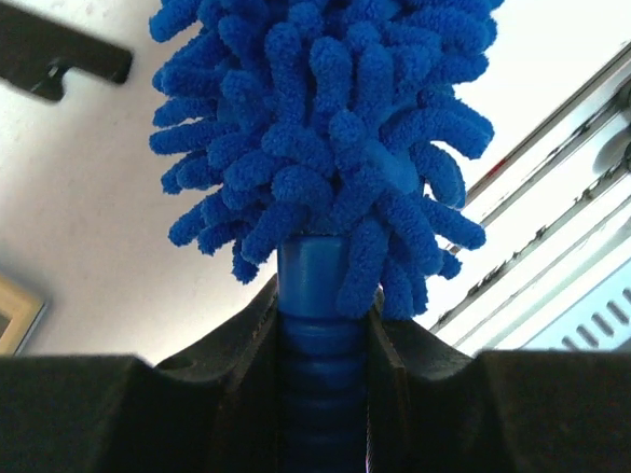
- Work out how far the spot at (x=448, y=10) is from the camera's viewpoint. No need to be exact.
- 96 millimeters
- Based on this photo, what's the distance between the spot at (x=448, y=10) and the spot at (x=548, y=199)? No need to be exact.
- 178 millimeters
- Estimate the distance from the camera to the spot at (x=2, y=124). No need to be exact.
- 252 millimeters
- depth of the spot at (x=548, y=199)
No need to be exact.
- 238 millimeters
